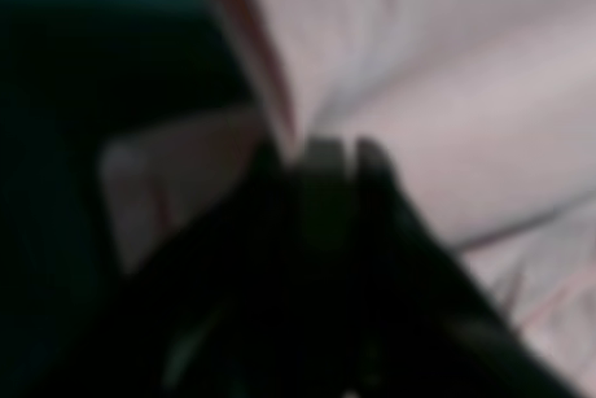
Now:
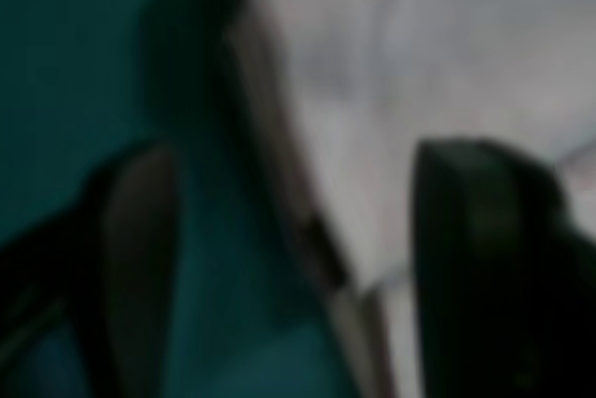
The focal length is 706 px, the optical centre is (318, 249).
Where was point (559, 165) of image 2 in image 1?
hidden
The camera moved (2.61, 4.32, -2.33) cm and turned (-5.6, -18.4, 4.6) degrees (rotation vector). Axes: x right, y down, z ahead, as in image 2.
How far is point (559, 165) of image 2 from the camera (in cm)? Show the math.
Same point in image 1: hidden, so can't triangulate
Depth ≈ 24.1 cm
